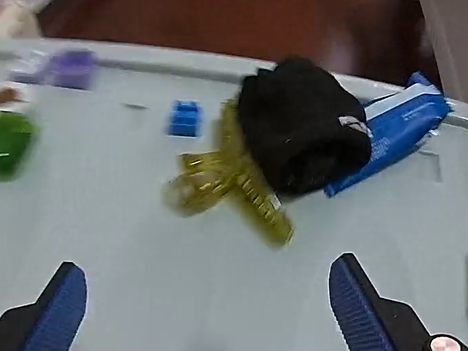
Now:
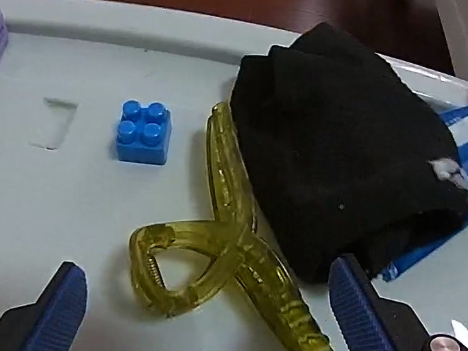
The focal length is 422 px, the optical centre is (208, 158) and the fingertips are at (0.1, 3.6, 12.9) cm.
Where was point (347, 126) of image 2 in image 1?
[296, 105]
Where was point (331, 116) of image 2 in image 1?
[290, 102]
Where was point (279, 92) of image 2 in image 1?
[261, 93]
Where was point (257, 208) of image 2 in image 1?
[250, 155]
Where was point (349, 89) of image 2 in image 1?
[300, 88]
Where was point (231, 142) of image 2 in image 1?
[235, 121]
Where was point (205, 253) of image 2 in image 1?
[217, 176]
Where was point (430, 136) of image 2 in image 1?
[346, 108]
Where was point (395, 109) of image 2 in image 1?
[328, 96]
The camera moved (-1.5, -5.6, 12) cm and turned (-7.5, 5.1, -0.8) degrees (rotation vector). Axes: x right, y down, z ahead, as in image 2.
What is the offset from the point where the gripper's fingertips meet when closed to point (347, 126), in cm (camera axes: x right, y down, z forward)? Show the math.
Same point in image 1: (296, 105)
Lens distortion: small
Corrected for the turn = (296, 105) rotated by (7.5, -5.1, 0.8) degrees = (260, 50)
Shift in x = 260 - 347 = -87 px
Pixels from centre = 260 - 208 = 52 px
Depth = (focal length · move right - pixels from centre · move ahead) / shift = (422 · (-1.5) - 52 · 12) / (-87) = (-633 - 624) / (-87) = -1257 / (-87) = 14.4 cm
Right of the camera ≈ 5.0 cm
Down from the camera ≈ -1.2 cm
From the fingertips = (right, down, depth) - fingertips = (5.0, -1.2, 14.4) - (0.1, 3.6, 12.9) = (4.9, -4.8, 1.5) cm
Between the fingers? no
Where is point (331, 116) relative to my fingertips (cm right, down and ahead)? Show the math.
Same point in image 1: (290, 102)
Lens distortion: small
Corrected for the turn = (290, 102) rotated by (7.5, -5.1, 0.8) degrees = (254, 47)
Shift in x = 254 - 331 = -77 px
Pixels from centre = 254 - 208 = 46 px
Depth = (focal length · move right - pixels from centre · move ahead) / shift = (422 · (-1.5) - 46 · 12) / (-77) = (-633 - 552) / (-77) = -1185 / (-77) = 15.4 cm
Right of the camera ≈ 4.6 cm
Down from the camera ≈ -1.6 cm
From the fingertips = (right, down, depth) - fingertips = (4.6, -1.6, 15.4) - (0.1, 3.6, 12.9) = (4.5, -5.2, 2.5) cm
Between the fingers? no
